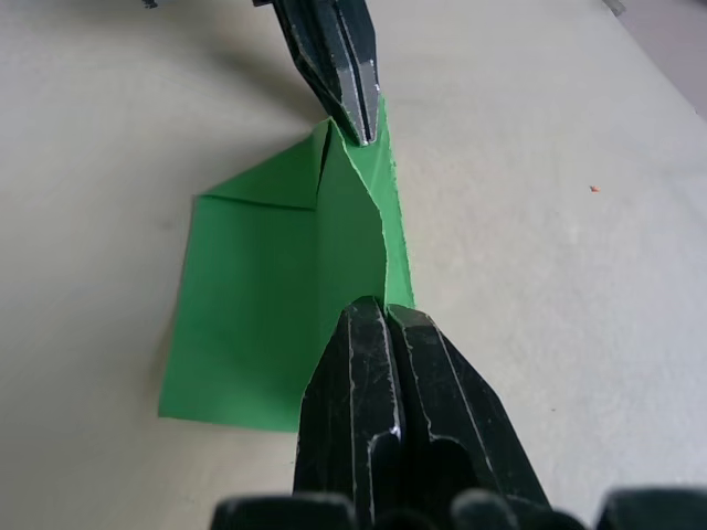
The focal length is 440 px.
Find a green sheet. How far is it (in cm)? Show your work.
Position in the image: (295, 237)
Opposite edges: (188, 245), (410, 284)
Apparent size = sqrt((410 - 188)^2 + (284 - 245)^2) = 225 px
Real size: about 7.3 cm
Distance from the camera = focal length * real size / apparent size = 440 * 7.3 / 225 = 14.3 cm
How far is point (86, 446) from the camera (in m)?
0.10
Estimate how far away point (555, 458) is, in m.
0.13
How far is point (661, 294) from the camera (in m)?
0.17
